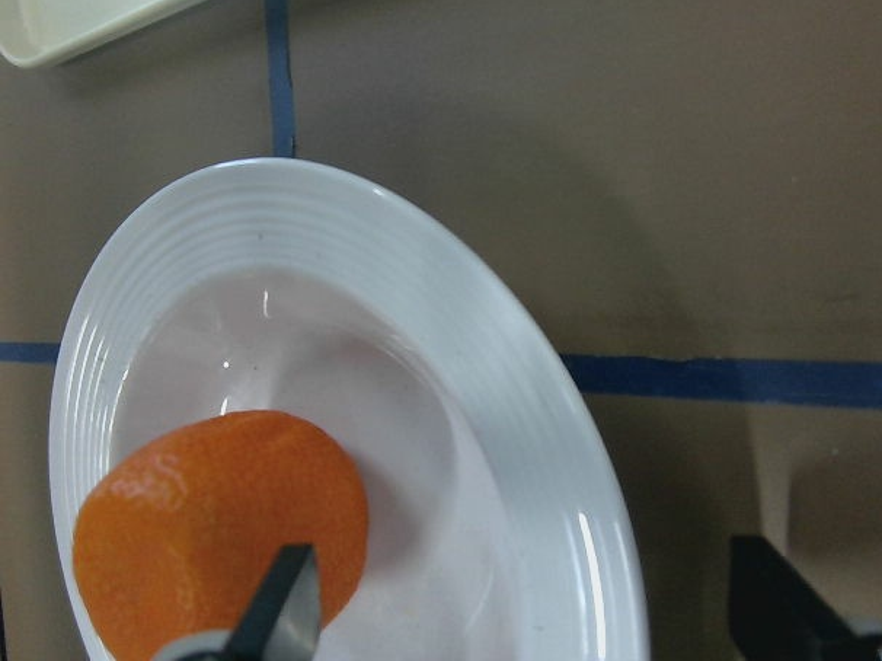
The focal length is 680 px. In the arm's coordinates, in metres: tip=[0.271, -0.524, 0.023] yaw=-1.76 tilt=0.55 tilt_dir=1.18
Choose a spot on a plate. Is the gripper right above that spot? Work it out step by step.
Plate: at (269, 283)
Spot straight below the gripper: (518, 555)
Error right in the image: about -0.076 m
Error up in the image: about 0.067 m
Image right, in the arm's axes = (cos(yaw), sin(yaw)) = (cos(-1.76), sin(-1.76)) = (-0.188, -0.982)
Image up, in the arm's axes = (-sin(yaw), cos(yaw)) = (0.982, -0.188)
Move = error right * image right + error up * image up = -0.076 * (-0.188, -0.982) + 0.067 * (0.982, -0.188) = (0.080, 0.062) m
Goal = tip + move = (0.271, -0.524) + (0.080, 0.062) = (0.351, -0.462) m
Distance to move = sqrt(0.080^2 + 0.062^2) = 0.101 m
Lined up (within 0.02 m)? 0.101 >= 0.02, so no
